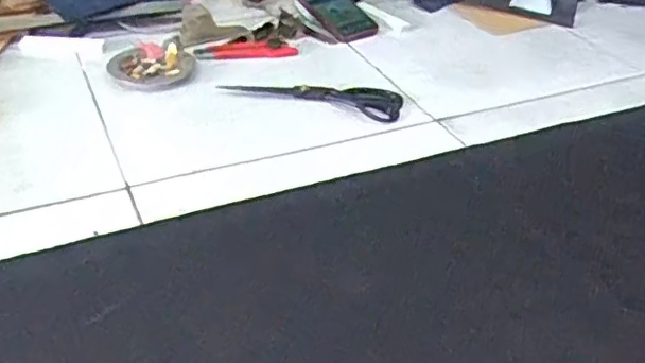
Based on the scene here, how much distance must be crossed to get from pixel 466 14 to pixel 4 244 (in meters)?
0.800

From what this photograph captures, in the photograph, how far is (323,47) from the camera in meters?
0.950

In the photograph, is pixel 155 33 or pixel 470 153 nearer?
pixel 470 153

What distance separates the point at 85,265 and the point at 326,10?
63.0 centimetres

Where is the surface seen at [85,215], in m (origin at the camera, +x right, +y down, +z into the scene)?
(-0.236, 0.034, 0.632)

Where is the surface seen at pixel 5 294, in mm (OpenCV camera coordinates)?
(-267, 95, 534)

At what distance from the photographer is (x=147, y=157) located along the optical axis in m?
0.793

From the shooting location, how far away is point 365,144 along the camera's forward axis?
783 millimetres

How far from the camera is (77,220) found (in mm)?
626

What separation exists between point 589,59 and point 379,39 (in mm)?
349

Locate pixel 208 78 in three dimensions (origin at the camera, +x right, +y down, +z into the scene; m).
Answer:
(-0.153, -0.139, 0.851)

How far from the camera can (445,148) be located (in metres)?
0.797

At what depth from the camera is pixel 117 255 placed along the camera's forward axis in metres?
0.567

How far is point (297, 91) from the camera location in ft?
2.682

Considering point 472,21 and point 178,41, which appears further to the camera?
point 472,21

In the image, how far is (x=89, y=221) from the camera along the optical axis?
62.6 cm

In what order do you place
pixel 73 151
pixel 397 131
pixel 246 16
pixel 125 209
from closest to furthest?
1. pixel 125 209
2. pixel 73 151
3. pixel 397 131
4. pixel 246 16

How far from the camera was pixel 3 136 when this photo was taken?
0.720 metres

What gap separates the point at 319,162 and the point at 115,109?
27.1cm

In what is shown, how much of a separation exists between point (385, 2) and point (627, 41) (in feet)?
1.402

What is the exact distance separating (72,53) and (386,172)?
48.4cm

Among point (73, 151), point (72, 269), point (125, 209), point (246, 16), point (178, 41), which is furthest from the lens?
point (246, 16)

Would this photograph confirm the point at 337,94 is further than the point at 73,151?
Yes
